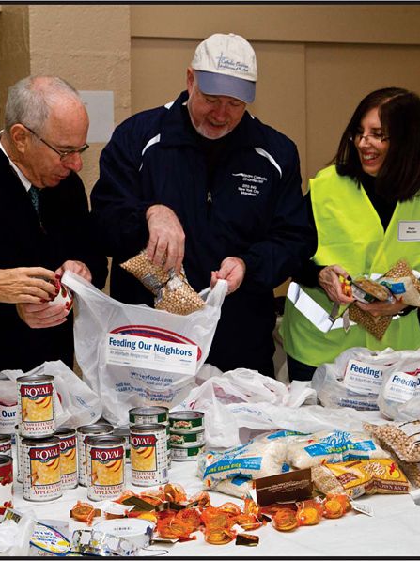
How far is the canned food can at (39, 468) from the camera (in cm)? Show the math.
Edge pixels: (40, 437), (43, 501)
Actual size ≈ 13.6 cm
Apparent size = √((43 - 40)² + (501 - 437)²) = 64 px
Focal length ≈ 860 px
Distance from the camera = focal length · actual size / apparent size = 860 · 13.6 / 64 = 182.8 cm
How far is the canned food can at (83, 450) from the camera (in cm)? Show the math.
Edge pixels: (109, 423), (79, 485)
Actual size ≈ 15.4 cm
Apparent size = √((109 - 79)² + (485 - 423)²) = 69 px
Distance from the camera = focal length · actual size / apparent size = 860 · 15.4 / 69 = 191.9 cm
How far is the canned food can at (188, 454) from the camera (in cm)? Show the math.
Edge pixels: (169, 453), (201, 452)
Actual size ≈ 8.0 cm
Apparent size = √((201 - 169)² + (453 - 452)²) = 32 px
Distance from the camera = focal length · actual size / apparent size = 860 · 8.0 / 32 = 215.0 cm
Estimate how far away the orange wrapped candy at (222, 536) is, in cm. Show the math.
Edge pixels: (204, 537), (236, 535)
Actual size ≈ 6.0 cm
Apparent size = √((236 - 204)² + (537 - 535)²) = 32 px
Distance from the camera = focal length · actual size / apparent size = 860 · 6.0 / 32 = 161.2 cm
